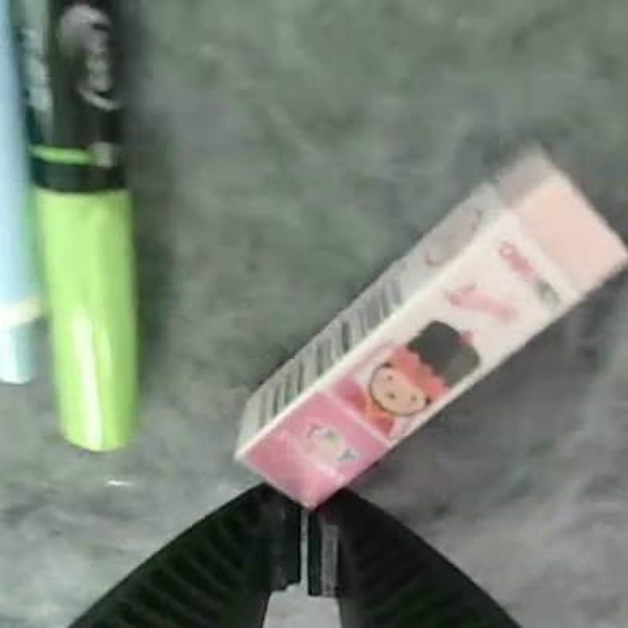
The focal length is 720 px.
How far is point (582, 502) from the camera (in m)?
0.132
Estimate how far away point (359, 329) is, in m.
0.108
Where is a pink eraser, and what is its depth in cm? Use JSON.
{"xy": [526, 247], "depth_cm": 9.6}
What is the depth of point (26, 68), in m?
0.095
